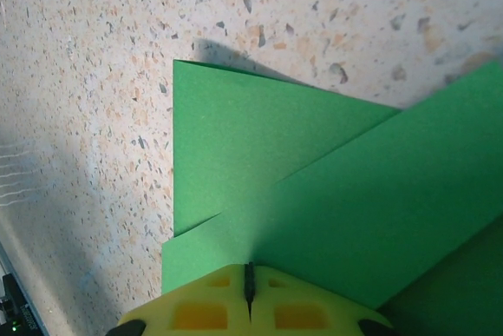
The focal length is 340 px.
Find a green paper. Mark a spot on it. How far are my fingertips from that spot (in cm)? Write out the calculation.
Where the fingertips would meet: at (251, 283), depth ≈ 9.3 cm
Green paper: at (368, 218), depth ≈ 6.5 cm
Ahead = object depth - fingertip depth = 6.5 - 9.3 = -2.8 cm
Right of the fingertips ≈ 2.2 cm
Down from the fingertips ≈ -2.3 cm
Distance = sqrt(ahead^2 + right^2 + down^2) = sqrt((-2.8)^2 + 2.2^2 + (-2.3)^2) = 4.2 cm
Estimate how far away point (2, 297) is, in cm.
45.5
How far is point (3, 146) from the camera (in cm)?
32.6
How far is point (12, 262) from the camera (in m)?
0.425
